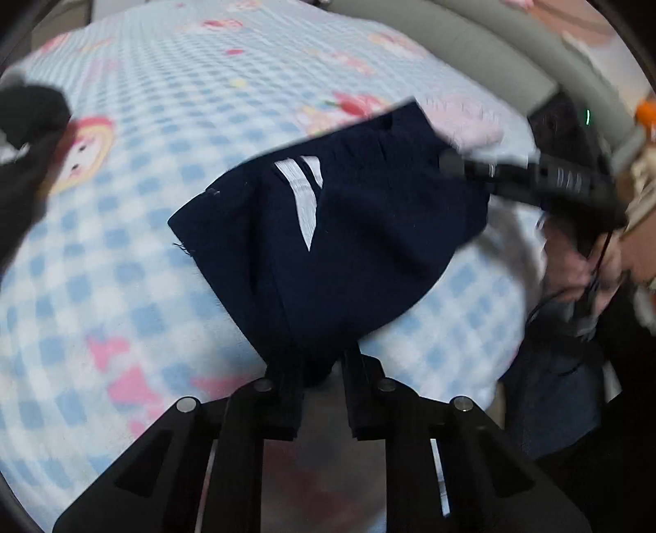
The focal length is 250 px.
Q1. Checking: how far is the surface at column 197, row 186 from my camera right now? I need it in cm. A rough figure will do. Digits only.
A1. 15

Q2. Tell me the distance from the viewpoint to the surface at column 412, row 85. I need it in cm. A rough figure will do. Digits only.
A2. 43

Q3. Length of the straight line joining the surface at column 197, row 186 and the surface at column 319, row 479? I need it in cm. A rough figure will do. Digits only.
A3. 19

Q4. The surface at column 376, row 271 farther than the surface at column 319, row 479 by? I need it in cm. A rough figure will do. Digits only.
A4. 5

Q5. I'd like to know the distance between the surface at column 155, row 413 and the surface at column 412, row 85. I need it in cm. A rough figure will do. Digits only.
A5. 65

